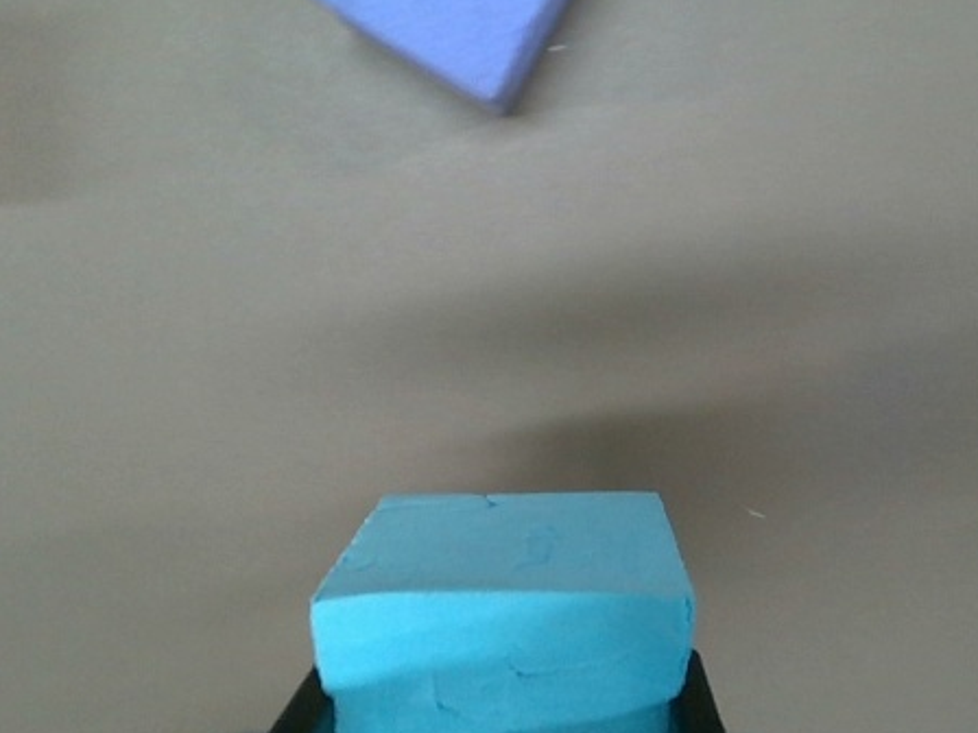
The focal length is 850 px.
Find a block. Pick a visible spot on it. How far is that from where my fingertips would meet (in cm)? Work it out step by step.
Where the fingertips would meet: pixel (510, 691), depth ≈ 16.4 cm
Block: pixel (505, 635), depth ≈ 13.3 cm
Forward = object depth - fingertip depth = 13.3 - 16.4 = -3.1 cm
Right of the fingertips ≈ 0.1 cm
Down from the fingertips ≈ -2.1 cm
Total distance = sqrt(forward^2 + right^2 + down^2) = sqrt((-3.1)^2 + 0.1^2 + (-2.1)^2) = 3.7 cm
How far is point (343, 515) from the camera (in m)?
0.324
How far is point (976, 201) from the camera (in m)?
0.302
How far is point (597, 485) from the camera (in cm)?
32.4
